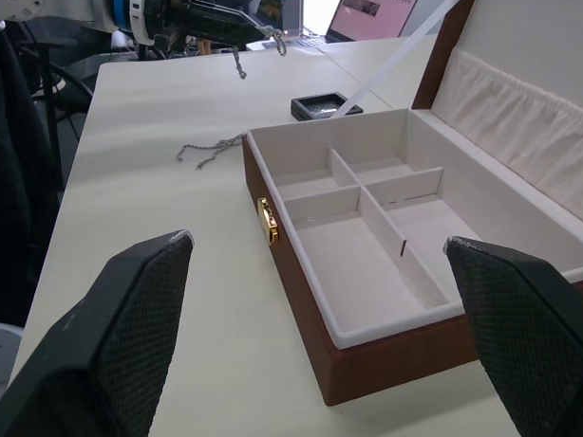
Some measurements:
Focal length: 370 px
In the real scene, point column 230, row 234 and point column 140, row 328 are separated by 23.3cm, point to point.
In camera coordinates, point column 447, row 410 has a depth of 19.2cm.
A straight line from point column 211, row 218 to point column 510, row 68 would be 26.7cm long.
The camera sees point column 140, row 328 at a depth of 6.7cm.
